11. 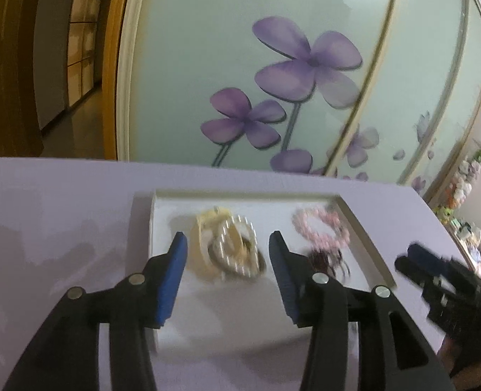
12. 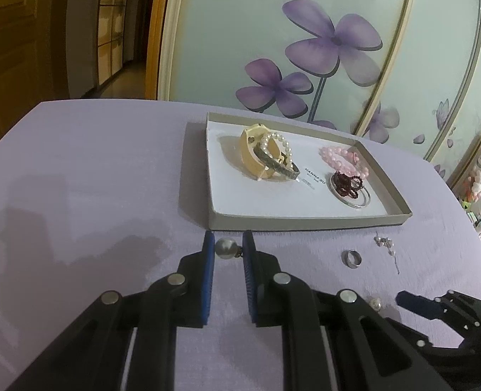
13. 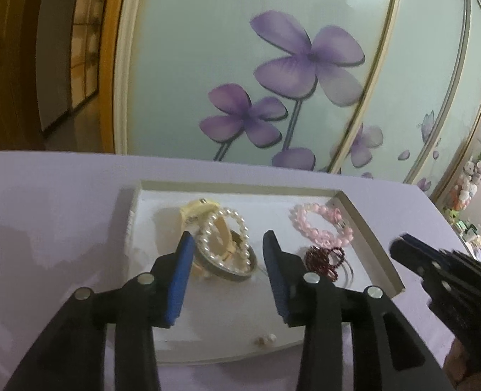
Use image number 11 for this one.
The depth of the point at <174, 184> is 0.306 m.
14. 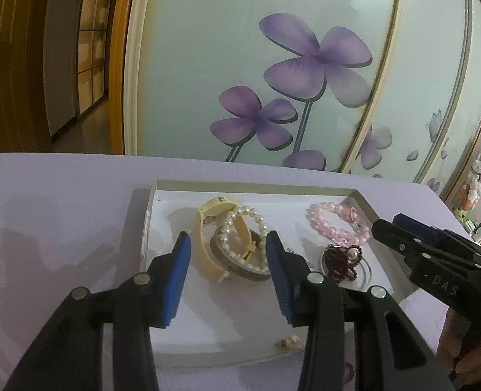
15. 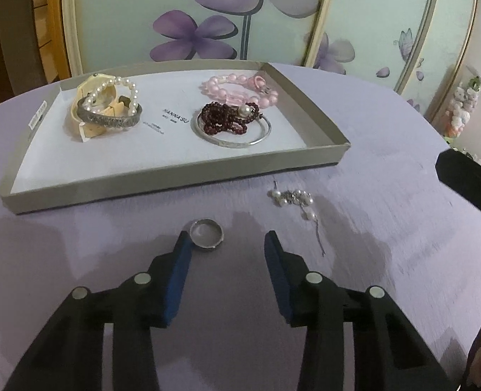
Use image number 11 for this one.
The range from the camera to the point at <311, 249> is 0.276 m.
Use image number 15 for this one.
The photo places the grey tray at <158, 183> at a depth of 0.136 m.
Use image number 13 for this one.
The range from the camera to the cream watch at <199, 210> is 0.212 m.
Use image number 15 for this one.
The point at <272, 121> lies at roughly 0.222 m from the camera.
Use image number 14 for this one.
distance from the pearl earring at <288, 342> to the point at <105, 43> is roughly 3.545 m
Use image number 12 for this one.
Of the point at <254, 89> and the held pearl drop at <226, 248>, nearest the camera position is the held pearl drop at <226, 248>.
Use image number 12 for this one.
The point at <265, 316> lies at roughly 0.068 m from the camera.
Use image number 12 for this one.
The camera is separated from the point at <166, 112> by 0.335 m.
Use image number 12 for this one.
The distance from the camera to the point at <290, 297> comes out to 0.070 m.
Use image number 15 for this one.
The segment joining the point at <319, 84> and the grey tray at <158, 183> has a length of 0.332 m.
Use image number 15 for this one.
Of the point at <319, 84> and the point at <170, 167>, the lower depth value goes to the point at <170, 167>.
